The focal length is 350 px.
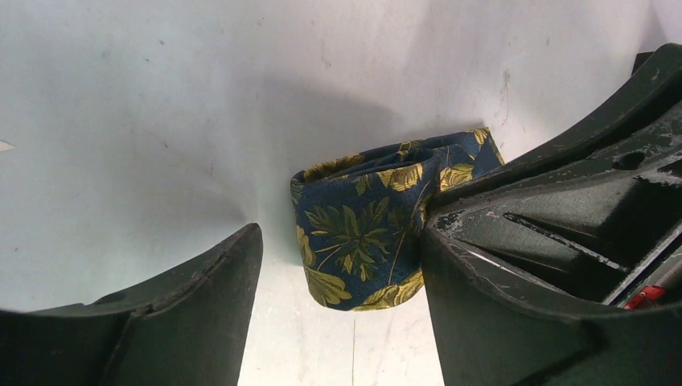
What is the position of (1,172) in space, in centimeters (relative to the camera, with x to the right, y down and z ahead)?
(-10.4, -0.6, 10.4)

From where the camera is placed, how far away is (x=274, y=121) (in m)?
0.155

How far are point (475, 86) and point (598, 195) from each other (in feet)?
0.449

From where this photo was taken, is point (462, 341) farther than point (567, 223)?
No

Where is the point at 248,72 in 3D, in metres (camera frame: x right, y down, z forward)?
(-0.040, -0.050, 0.144)

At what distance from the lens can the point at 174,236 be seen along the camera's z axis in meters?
0.138

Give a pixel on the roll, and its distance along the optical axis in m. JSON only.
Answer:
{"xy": [361, 233], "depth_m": 0.138}

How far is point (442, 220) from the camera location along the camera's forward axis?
0.503 ft

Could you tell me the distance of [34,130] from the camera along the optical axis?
10.7 centimetres

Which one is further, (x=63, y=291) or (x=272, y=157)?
(x=272, y=157)

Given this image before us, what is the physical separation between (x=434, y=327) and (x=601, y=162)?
0.089 metres

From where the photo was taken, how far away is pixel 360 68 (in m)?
0.178

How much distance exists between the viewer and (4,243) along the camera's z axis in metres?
0.108

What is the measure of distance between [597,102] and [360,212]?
0.405m

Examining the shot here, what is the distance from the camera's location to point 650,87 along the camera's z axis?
135mm

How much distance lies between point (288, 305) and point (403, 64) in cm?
14.7

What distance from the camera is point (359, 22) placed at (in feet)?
0.568
